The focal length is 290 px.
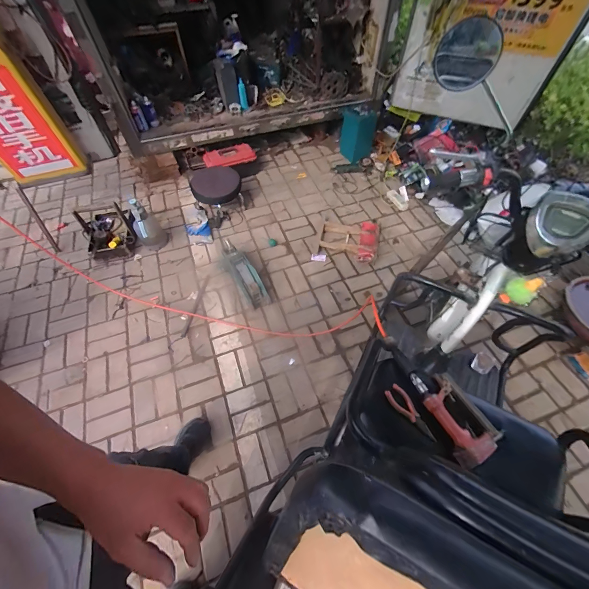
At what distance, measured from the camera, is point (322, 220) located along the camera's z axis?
190.1 cm

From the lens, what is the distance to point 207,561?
98.5 centimetres

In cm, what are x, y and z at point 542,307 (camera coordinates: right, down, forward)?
(132.2, 6.8, 154.8)

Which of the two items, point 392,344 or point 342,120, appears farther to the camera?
point 342,120

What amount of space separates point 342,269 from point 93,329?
1.372m

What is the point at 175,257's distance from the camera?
1783mm

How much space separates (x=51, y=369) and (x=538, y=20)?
9.907 feet

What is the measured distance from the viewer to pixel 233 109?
2088 millimetres

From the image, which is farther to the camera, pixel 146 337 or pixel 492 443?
pixel 146 337

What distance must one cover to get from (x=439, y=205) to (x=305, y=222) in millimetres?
925

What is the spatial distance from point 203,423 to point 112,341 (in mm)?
675

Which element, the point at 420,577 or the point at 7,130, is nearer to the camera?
the point at 420,577

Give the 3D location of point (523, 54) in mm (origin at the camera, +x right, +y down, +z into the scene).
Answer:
(1273, -1334, 1614)

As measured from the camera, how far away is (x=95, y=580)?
1.792ft

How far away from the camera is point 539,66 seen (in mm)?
1607

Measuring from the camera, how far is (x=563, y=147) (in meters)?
1.791

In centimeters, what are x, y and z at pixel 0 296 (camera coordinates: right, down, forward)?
(-166.3, 1.2, 164.3)

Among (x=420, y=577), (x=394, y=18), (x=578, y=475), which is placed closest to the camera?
(x=420, y=577)

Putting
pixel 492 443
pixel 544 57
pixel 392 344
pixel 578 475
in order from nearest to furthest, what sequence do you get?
pixel 492 443, pixel 392 344, pixel 578 475, pixel 544 57

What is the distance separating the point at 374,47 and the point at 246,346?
2176mm

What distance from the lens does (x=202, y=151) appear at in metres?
2.100

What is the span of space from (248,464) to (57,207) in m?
2.158

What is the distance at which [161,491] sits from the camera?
0.306 m
